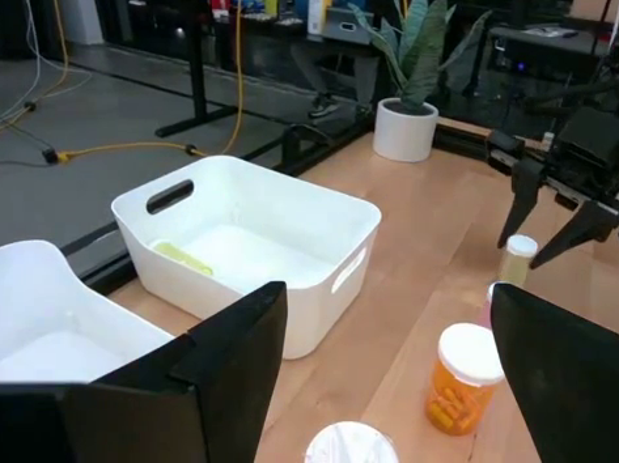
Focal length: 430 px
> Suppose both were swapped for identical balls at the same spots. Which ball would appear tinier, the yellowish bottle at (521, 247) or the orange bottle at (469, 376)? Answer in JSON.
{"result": "the yellowish bottle"}
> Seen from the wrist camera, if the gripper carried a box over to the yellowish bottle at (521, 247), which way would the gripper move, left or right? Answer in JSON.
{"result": "right"}
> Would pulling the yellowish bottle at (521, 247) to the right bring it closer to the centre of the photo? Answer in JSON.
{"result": "no"}
